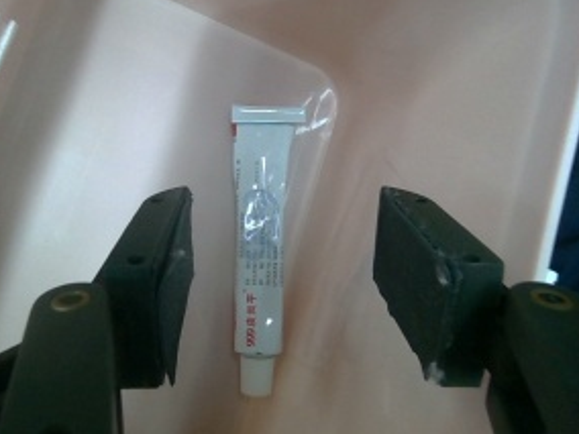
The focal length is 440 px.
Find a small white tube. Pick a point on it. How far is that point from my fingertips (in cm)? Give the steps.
Where the fingertips would meet: pixel (280, 223), depth ≈ 11.4 cm
Small white tube: pixel (259, 263), depth ≈ 19.9 cm
Forward = object depth − fingertip depth = 19.9 − 11.4 = 8.5 cm
Right of the fingertips ≈ -0.2 cm
Down from the fingertips ≈ 2.4 cm
Total distance = √(forward² + right² + down²) = √(8.5² + (-0.2)² + 2.4²) = 8.8 cm
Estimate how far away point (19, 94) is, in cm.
18.4
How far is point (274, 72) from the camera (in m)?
0.216
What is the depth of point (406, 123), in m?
0.171
